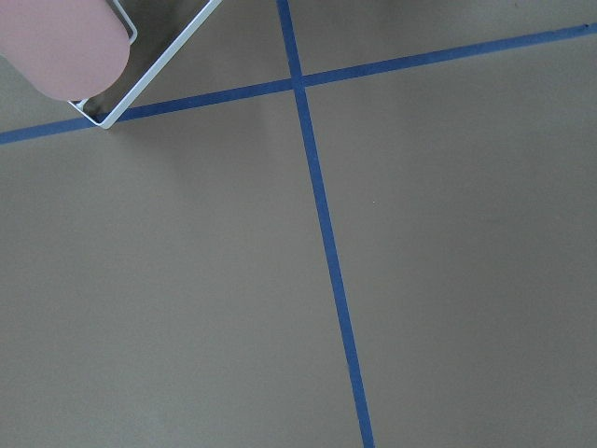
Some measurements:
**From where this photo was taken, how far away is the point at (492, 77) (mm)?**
384mm

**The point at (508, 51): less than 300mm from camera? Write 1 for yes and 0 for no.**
0

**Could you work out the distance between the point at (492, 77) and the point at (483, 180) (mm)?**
92mm

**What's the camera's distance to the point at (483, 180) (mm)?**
384mm

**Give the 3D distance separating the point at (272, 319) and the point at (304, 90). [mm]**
202mm

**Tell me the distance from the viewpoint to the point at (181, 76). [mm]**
375mm

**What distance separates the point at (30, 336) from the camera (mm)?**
371mm

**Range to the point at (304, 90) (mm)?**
379mm

